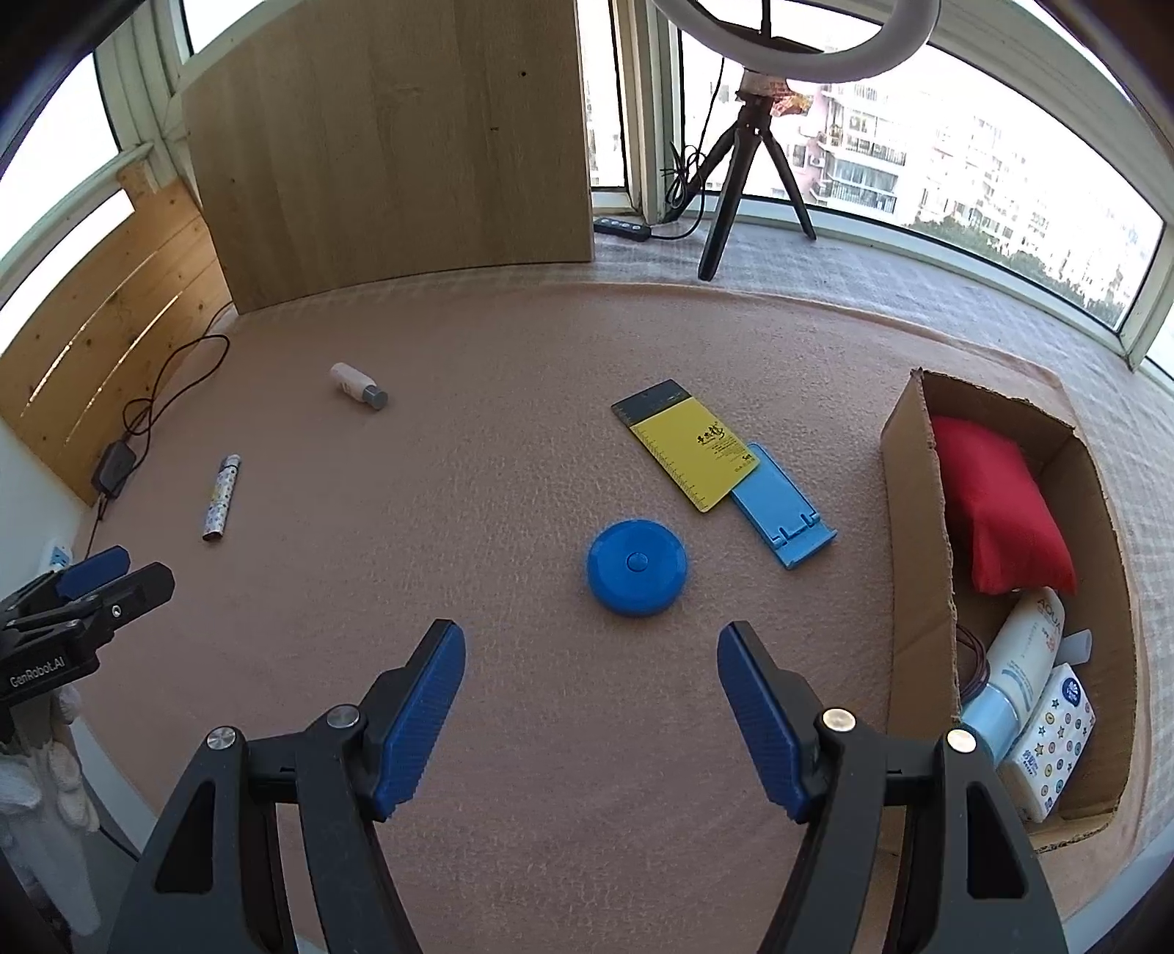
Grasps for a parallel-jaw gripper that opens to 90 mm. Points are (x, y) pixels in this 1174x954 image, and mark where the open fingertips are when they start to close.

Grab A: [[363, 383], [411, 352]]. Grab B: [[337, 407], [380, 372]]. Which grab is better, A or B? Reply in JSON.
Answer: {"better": "B", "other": "finger_hits_object"}

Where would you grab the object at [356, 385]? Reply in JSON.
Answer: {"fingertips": [[342, 407], [376, 375]]}

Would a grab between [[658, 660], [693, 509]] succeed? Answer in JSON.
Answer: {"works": false, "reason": "slips"}

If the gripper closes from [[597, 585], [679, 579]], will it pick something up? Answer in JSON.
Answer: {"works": false, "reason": "too_narrow"}

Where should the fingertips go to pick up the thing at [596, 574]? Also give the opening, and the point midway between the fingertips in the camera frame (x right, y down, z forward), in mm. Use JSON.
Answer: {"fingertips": [[567, 571], [707, 570]], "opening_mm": 71, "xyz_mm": [24, 31, 228]}

